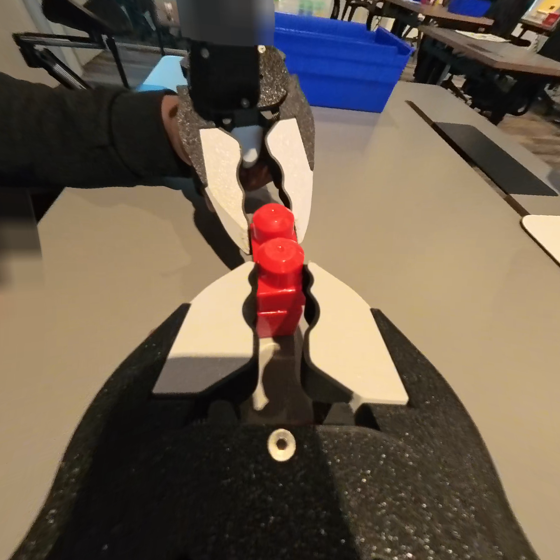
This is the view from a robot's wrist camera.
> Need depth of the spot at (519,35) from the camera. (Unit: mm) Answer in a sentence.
From where the picture was taken, the spot at (519,35) is about 3595 millimeters away.
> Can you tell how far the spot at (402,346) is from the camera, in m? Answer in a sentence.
In camera coordinates, the spot at (402,346) has a depth of 0.075 meters.
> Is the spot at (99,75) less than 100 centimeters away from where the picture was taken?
no
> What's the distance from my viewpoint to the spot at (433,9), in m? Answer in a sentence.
The distance between the lens and the spot at (433,9) is 2.288 meters.
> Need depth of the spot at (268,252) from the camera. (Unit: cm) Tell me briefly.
The spot at (268,252) sits 12.9 centimeters from the camera.
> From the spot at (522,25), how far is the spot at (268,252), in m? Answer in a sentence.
A straight line from the spot at (522,25) to the spot at (268,252) would be 6.033 meters long.
